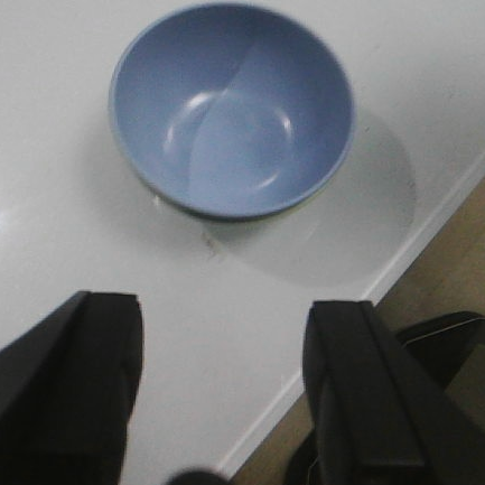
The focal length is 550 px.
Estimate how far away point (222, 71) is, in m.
0.353
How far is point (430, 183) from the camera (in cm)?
35.6
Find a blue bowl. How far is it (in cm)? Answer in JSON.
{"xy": [233, 104], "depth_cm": 36.1}
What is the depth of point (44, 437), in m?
0.079
